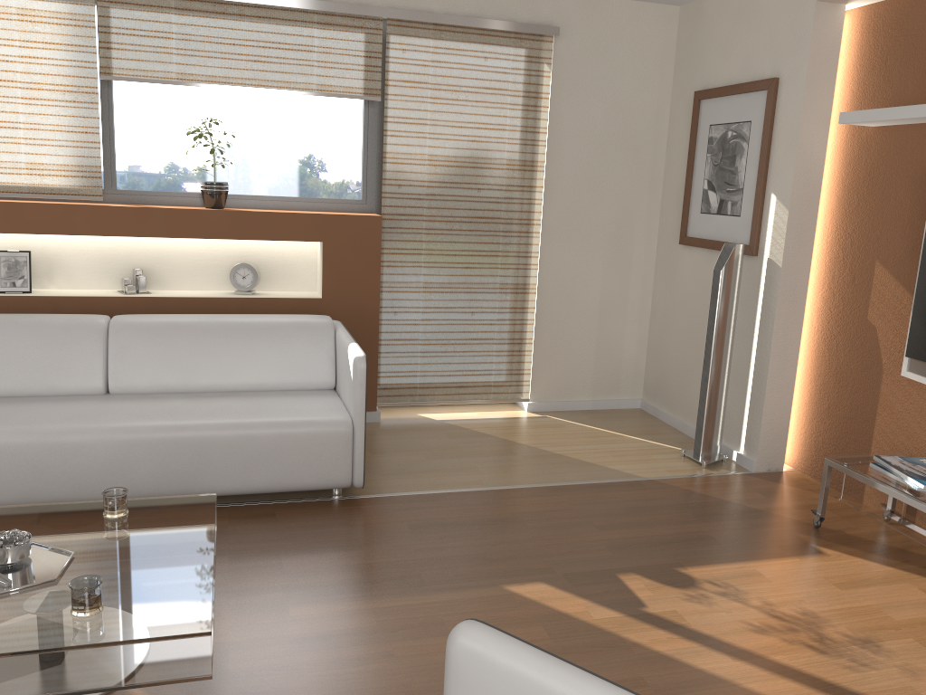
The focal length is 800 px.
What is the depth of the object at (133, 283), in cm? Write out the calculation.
Opposite edges: (120, 291), (149, 291)
True size ≈ 15.8 cm
Apparent size = 149 − 120 = 29 px
Distance = focal length × true size ÷ apparent size = 800 × 15.8 ÷ 29 = 435.9 cm
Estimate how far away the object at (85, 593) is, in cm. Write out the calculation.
Opposite edges: (85, 575), (85, 616)
True size ≈ 10.5 cm
Apparent size = 616 − 575 = 41 px
Distance = focal length × true size ÷ apparent size = 800 × 10.5 ÷ 41 = 204.9 cm
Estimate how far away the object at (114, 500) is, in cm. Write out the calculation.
Opposite edges: (115, 487), (115, 518)
True size ≈ 10.3 cm
Apparent size = 518 − 487 = 31 px
Distance = focal length × true size ÷ apparent size = 800 × 10.3 ÷ 31 = 265.8 cm
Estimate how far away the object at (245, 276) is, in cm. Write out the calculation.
Opposite edges: (244, 262), (244, 293)
True size ≈ 17.4 cm
Apparent size = 293 − 262 = 31 px
Distance = focal length × true size ÷ apparent size = 800 × 17.4 ÷ 31 = 449.0 cm
